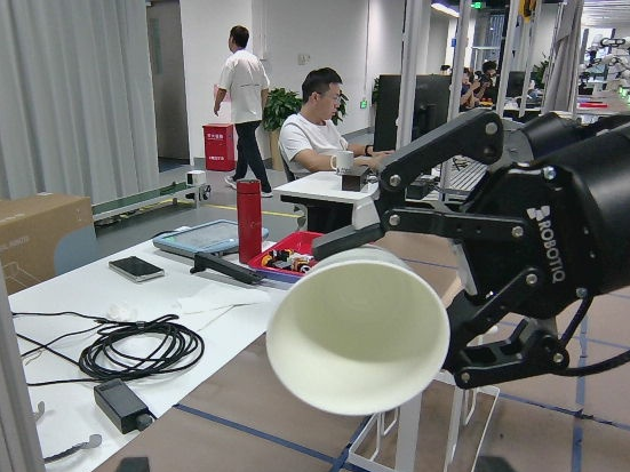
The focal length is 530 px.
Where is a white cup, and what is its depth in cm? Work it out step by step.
Location: (358, 336)
Opposite edges: (298, 397), (419, 277)
Span in pixels = sqrt((419 - 298)^2 + (397 - 277)^2) = 170 px
Actual span ≈ 7.8 cm
Distance = focal length * actual span / span in pixels = 530 * 7.8 / 170 = 24.3 cm
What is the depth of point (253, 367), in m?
0.807
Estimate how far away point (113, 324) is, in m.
1.097
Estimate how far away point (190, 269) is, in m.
1.392
